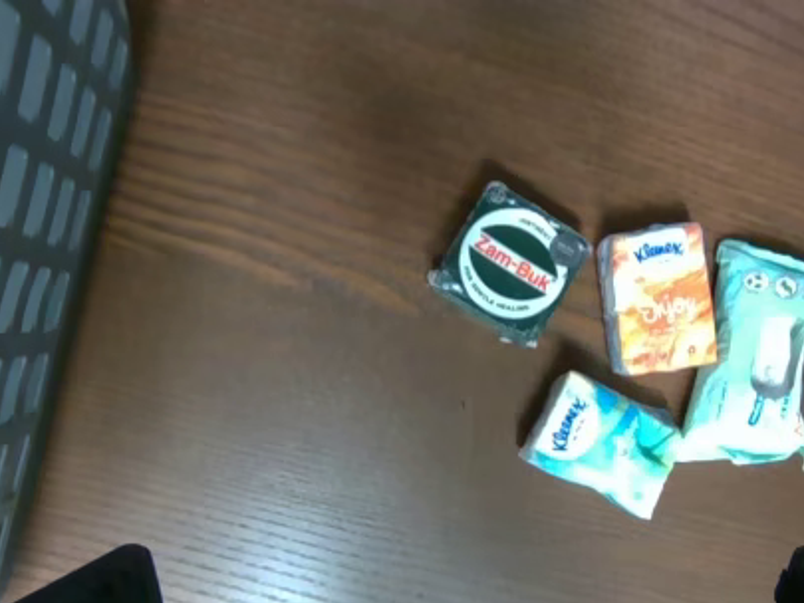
Splitting the image down the middle, would the left piece hold more or less of the orange Kleenex pack at <654, 276> than the right piece?
a: less b: more
Answer: a
Turn the picture upside down. Is the orange Kleenex pack at <654, 276> now to the left or right of the long teal pack at <783, 300>?
a: right b: left
Answer: a
If your eyes travel down the frame, which of the small teal Kleenex pack at <602, 439> or the orange Kleenex pack at <654, 276> is the final one they meet?
a: the small teal Kleenex pack b: the orange Kleenex pack
Answer: a
If you widened the canvas to add room next to the small teal Kleenex pack at <602, 439> on the side away from the long teal pack at <783, 300>, which edge would you extend, right or left?
a: right b: left
Answer: b
If the gripper ignored the item closer to the image's top edge, which of the small teal Kleenex pack at <602, 439> or the long teal pack at <783, 300> would it pick?
a: the small teal Kleenex pack b: the long teal pack
Answer: a
